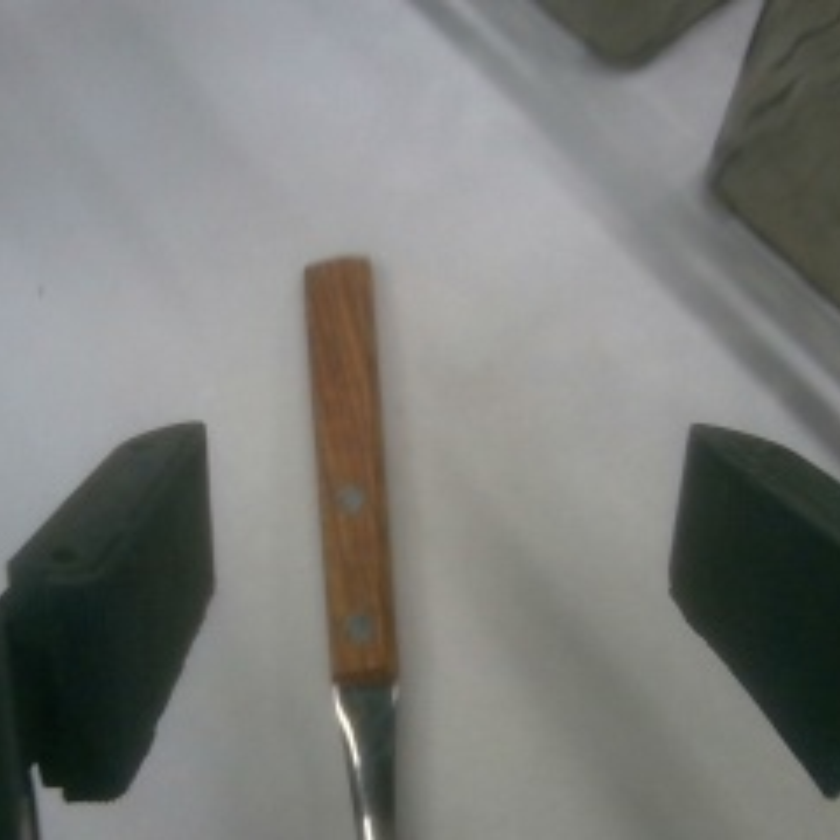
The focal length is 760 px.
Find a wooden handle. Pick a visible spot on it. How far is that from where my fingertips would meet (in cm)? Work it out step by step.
Where the fingertips would meet: pixel (433, 464), depth ≈ 11.2 cm
Wooden handle: pixel (341, 285), depth ≈ 18.3 cm
Ahead = object depth - fingertip depth = 18.3 - 11.2 = 7.1 cm
Right of the fingertips ≈ -1.6 cm
Down from the fingertips ≈ -3.9 cm
Distance = √(ahead² + right² + down²) = √(7.1² + (-1.6)² + (-3.9)²) = 8.3 cm
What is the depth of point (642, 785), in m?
0.149
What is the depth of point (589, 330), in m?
0.178
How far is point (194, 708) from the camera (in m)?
0.168
